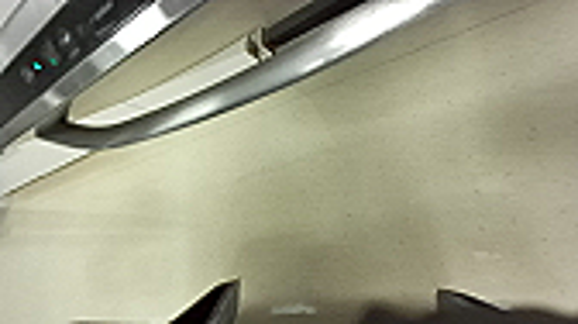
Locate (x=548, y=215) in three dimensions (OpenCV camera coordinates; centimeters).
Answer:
(48.7, 10.0, 58.0)

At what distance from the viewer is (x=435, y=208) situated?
682 millimetres

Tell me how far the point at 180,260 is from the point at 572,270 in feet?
3.34

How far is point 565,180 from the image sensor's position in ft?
1.89

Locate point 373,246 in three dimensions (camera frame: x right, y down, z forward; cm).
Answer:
(20.0, 20.0, 73.4)

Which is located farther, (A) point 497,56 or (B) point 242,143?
(B) point 242,143

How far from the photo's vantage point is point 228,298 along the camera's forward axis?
133mm

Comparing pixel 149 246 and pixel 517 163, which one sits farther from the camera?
pixel 149 246

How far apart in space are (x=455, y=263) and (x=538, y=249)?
14.4 centimetres

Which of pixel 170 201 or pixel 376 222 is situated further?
pixel 170 201

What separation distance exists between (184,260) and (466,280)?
83.1 centimetres

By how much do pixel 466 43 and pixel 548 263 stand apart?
1.580 ft

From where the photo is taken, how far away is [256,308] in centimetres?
85.9

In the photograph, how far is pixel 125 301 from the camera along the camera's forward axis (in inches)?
46.34

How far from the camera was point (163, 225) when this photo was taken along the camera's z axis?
1.14 meters

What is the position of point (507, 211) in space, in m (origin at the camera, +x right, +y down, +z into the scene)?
(0.434, 0.099, 0.614)

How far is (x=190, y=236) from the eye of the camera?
105.2cm

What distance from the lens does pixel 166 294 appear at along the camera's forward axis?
106.1cm

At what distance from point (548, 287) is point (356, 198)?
1.298 feet

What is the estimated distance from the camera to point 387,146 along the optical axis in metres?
0.76

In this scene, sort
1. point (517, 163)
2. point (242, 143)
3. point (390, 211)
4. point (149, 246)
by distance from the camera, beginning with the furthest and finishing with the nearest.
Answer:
point (149, 246)
point (242, 143)
point (390, 211)
point (517, 163)

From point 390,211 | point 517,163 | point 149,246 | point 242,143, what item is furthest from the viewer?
point 149,246

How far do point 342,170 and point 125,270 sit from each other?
966mm
